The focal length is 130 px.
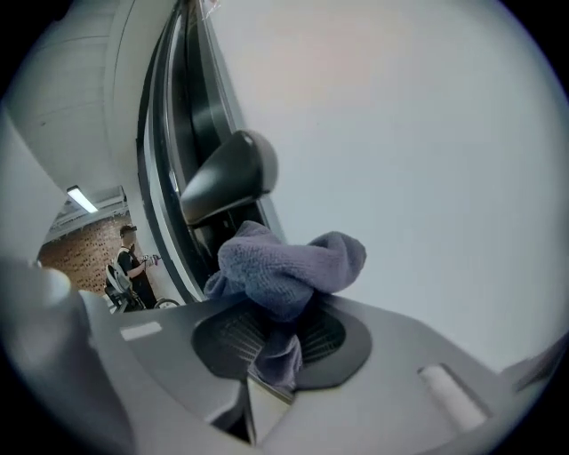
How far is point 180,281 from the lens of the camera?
4.192 ft

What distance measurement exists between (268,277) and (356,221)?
0.232 ft

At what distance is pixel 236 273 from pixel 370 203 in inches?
3.78

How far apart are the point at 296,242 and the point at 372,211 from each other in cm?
6.9

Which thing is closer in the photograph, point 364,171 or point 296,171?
point 364,171

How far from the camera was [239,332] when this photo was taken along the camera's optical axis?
0.066m

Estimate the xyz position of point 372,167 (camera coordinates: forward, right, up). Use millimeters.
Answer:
(72, 55, 36)

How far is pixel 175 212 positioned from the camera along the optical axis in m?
0.155

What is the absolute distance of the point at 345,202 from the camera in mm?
89

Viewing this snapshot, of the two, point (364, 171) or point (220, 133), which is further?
point (220, 133)

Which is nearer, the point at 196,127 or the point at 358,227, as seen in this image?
the point at 358,227

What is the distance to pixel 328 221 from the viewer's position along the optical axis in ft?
0.331

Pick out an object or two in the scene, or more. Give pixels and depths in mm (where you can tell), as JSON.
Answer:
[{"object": "dark lever handle", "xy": [228, 177]}, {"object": "cloth", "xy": [286, 266], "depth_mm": 70}, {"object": "pale glass", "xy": [418, 161]}]

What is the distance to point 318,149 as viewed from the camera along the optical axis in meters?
0.087

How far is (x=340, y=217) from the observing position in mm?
95

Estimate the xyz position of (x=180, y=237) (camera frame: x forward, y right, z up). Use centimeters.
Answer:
(15.8, -14.4, -1.9)

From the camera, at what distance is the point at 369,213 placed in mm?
82

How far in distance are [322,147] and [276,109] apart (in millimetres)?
55
